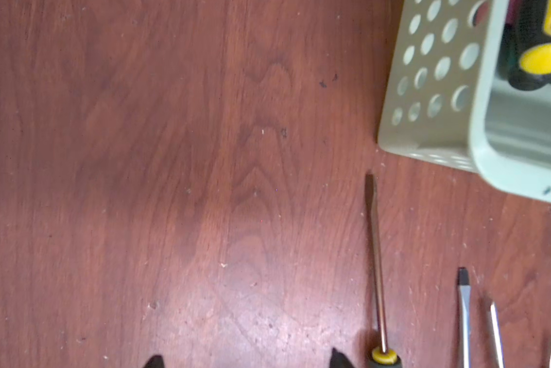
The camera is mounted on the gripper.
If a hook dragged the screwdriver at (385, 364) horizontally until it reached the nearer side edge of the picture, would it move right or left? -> right
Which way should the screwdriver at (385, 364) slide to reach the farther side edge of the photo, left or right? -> left
